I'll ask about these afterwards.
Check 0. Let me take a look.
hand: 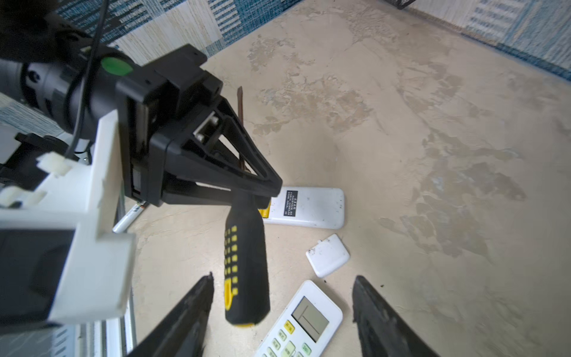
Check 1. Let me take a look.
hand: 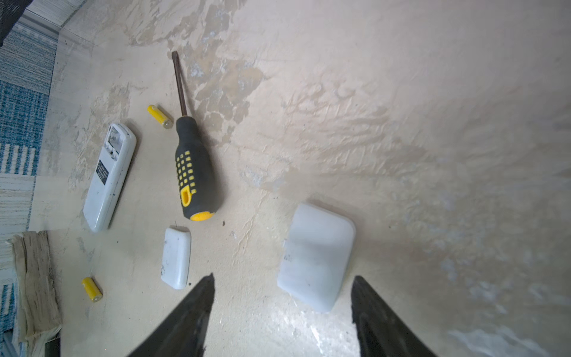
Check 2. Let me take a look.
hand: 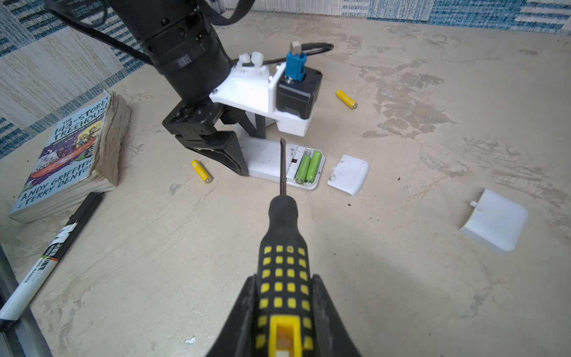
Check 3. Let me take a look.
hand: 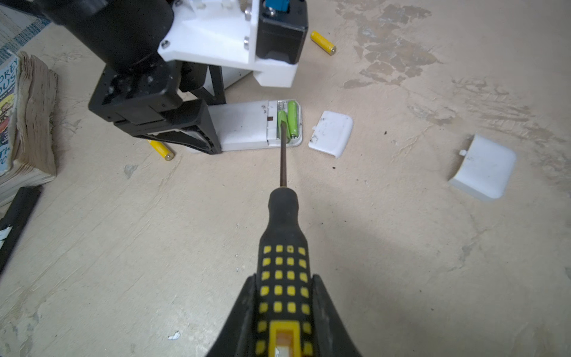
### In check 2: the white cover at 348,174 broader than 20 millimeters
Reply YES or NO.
YES

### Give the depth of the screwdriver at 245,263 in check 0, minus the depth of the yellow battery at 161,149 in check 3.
-103 millimeters

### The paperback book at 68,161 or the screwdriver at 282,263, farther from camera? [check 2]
the paperback book

